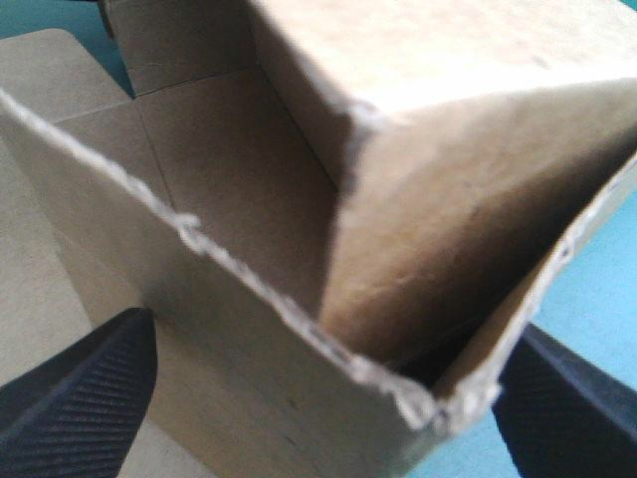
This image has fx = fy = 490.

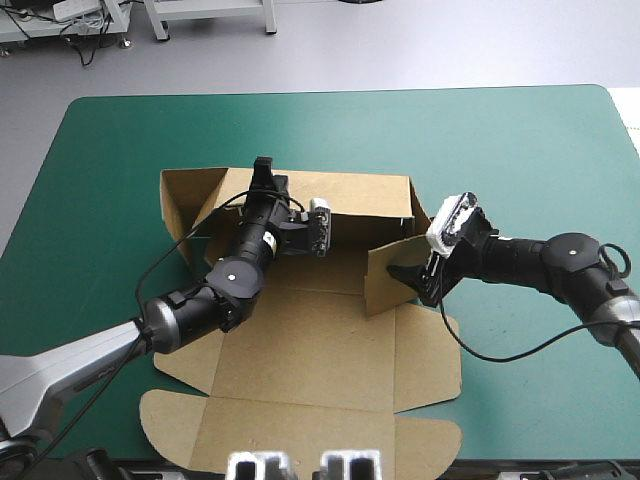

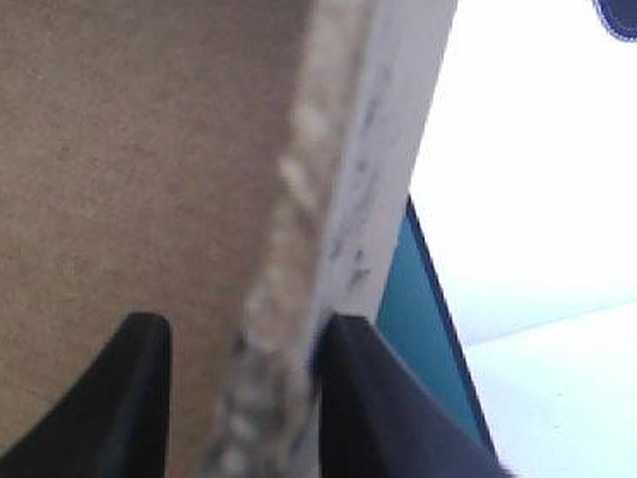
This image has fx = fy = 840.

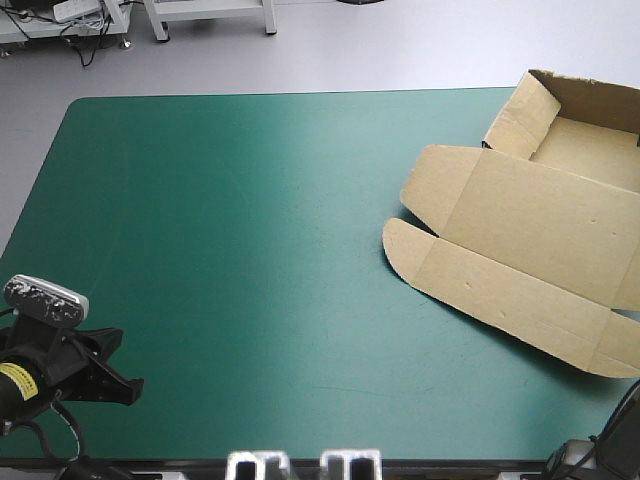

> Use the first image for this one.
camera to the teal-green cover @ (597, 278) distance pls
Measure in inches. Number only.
11.0
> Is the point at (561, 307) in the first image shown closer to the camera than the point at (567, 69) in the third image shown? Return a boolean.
true
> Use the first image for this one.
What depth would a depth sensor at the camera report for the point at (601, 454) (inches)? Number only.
3.0
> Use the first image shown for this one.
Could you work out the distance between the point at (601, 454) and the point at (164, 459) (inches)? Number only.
7.8
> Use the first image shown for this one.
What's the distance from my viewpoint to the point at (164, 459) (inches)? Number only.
8.8
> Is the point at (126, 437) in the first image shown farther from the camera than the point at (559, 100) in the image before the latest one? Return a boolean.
false
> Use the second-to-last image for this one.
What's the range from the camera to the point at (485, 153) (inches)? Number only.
13.4
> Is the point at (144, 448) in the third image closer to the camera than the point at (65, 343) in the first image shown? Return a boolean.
true
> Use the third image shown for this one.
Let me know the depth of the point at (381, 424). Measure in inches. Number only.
3.7
